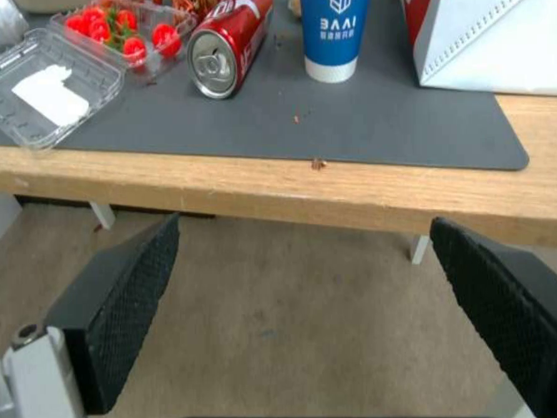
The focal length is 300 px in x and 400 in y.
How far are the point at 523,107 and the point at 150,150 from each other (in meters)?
0.34

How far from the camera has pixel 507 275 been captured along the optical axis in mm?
84

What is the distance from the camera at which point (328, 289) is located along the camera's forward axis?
106.9cm

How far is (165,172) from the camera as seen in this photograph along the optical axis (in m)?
0.25

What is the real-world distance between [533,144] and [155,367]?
975 mm

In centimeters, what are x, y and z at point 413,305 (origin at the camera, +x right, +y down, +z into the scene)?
(45.8, 24.6, 103.3)

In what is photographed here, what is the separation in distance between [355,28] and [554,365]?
0.28 meters

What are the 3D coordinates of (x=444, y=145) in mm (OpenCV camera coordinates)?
(136, -39, 249)

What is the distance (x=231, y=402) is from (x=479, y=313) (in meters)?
0.88

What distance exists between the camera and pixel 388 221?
0.22 metres

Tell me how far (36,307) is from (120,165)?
1.20 meters

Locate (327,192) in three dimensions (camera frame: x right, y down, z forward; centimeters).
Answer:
(3.6, -0.9, 22.5)

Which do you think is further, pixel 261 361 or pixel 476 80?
pixel 261 361

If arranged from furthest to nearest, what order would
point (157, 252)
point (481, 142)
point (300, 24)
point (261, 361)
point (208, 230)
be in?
point (208, 230)
point (261, 361)
point (300, 24)
point (481, 142)
point (157, 252)

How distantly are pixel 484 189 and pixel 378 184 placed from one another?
7.3cm

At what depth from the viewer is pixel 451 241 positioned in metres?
0.11

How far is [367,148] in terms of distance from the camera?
253 mm

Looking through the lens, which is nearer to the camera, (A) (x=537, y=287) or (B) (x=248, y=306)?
(A) (x=537, y=287)

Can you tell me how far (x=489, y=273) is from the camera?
8.8 cm

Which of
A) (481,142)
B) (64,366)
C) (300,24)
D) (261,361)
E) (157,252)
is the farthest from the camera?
(261,361)

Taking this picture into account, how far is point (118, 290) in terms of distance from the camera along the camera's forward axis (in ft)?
0.26

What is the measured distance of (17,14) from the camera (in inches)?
16.12
